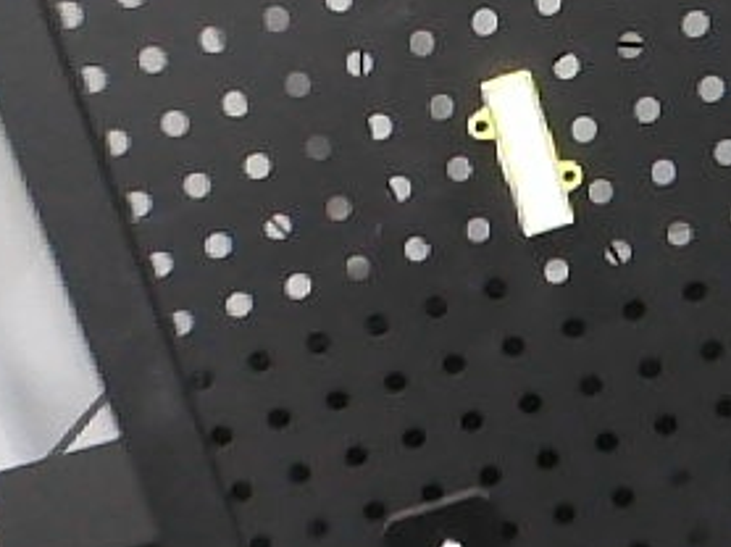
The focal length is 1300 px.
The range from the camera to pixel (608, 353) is 0.32 m.
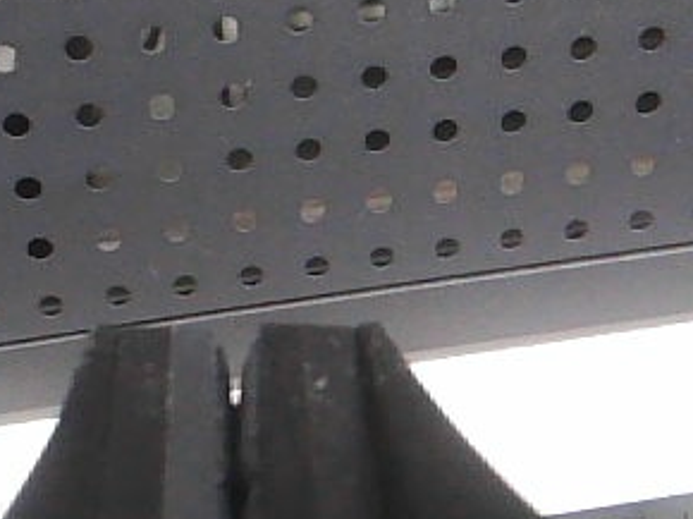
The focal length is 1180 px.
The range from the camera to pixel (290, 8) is 0.25 m.
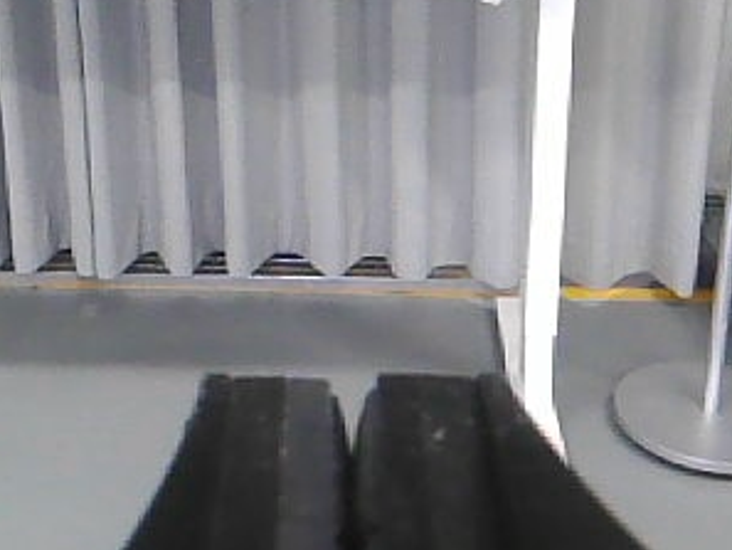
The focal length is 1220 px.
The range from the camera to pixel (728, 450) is 1.74 m.
